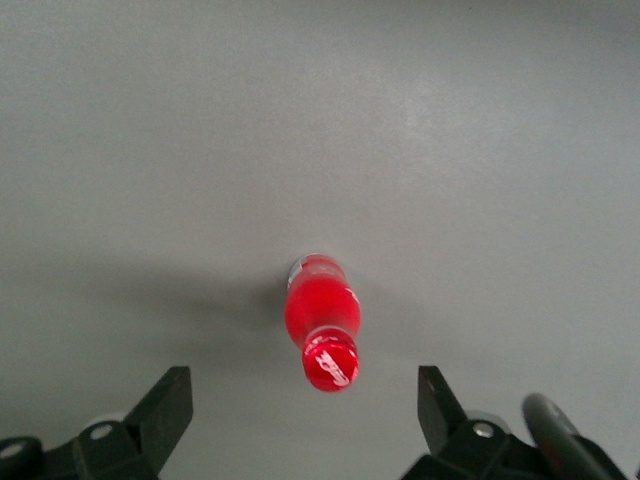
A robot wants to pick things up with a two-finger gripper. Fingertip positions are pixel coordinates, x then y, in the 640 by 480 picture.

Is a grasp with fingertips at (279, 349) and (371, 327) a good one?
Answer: Yes

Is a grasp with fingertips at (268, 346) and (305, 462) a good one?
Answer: No

